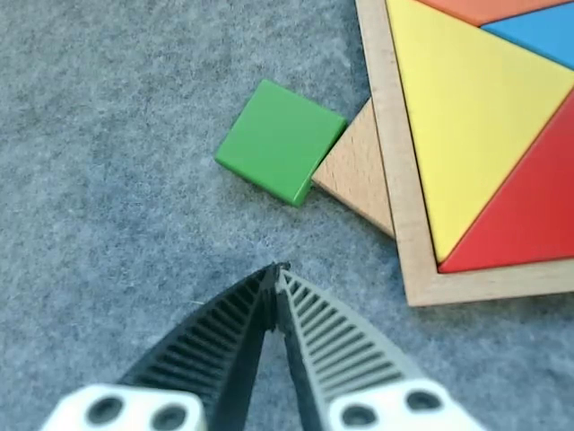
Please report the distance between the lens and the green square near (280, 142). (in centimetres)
14.5

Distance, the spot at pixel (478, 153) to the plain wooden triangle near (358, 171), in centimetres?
3.7

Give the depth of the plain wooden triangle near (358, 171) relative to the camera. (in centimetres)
13.8

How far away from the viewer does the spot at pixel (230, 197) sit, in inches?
6.2

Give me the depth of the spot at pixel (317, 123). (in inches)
5.6

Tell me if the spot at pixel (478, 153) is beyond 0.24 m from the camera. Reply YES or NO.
NO

